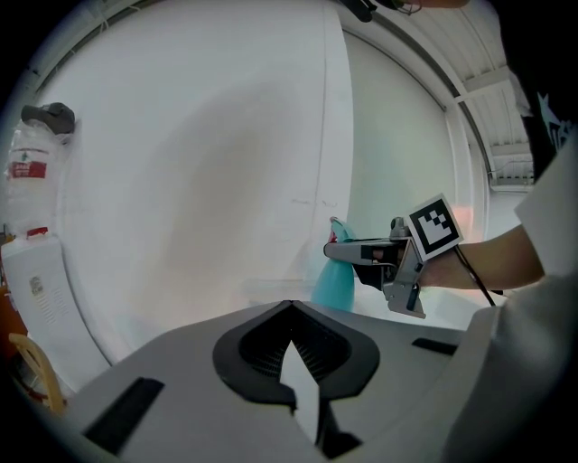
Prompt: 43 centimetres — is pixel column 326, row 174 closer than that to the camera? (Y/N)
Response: Y

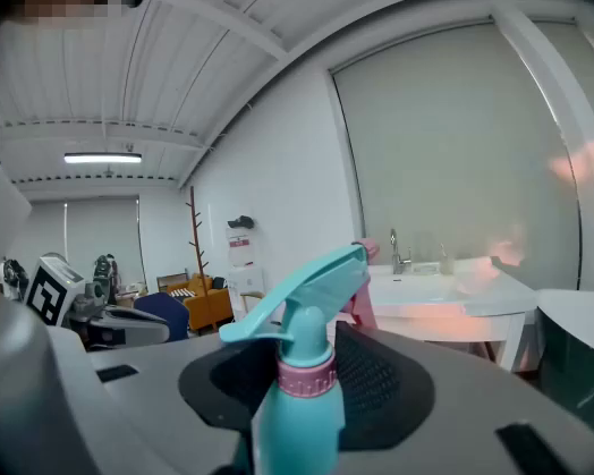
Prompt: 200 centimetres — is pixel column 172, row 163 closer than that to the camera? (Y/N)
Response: N

